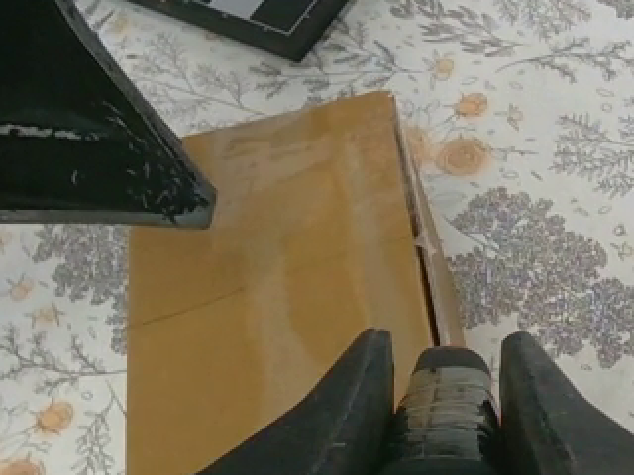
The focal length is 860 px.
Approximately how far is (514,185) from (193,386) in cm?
26.0

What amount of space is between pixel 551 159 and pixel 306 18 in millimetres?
195

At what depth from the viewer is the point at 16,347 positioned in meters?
0.54

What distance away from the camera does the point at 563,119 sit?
0.51 metres

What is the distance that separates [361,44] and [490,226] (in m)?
0.17

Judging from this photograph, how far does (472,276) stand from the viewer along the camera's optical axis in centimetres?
47.3

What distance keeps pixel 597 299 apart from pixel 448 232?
0.311 ft

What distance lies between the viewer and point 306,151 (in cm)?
34.3

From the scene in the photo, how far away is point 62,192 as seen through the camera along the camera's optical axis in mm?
244

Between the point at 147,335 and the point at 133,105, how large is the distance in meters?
0.11

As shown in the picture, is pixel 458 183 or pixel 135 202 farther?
pixel 458 183

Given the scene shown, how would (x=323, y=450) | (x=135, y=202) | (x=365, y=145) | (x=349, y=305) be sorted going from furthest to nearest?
(x=365, y=145) → (x=349, y=305) → (x=135, y=202) → (x=323, y=450)

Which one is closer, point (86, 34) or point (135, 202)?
point (86, 34)

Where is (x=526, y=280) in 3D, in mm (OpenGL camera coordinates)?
(116, -23, -462)

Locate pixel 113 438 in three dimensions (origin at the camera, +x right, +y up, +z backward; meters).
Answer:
(-0.108, -0.110, -0.488)

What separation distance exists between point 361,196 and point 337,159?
2.1 centimetres

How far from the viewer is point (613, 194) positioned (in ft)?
1.55

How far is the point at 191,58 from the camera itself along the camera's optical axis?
62.1 centimetres

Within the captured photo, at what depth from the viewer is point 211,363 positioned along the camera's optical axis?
308mm

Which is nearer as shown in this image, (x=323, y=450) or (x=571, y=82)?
(x=323, y=450)

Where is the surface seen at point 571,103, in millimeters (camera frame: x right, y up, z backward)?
(157, 83, -512)

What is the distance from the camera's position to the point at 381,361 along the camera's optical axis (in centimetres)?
12.7

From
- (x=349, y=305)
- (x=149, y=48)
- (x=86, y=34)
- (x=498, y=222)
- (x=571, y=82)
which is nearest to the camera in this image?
(x=86, y=34)
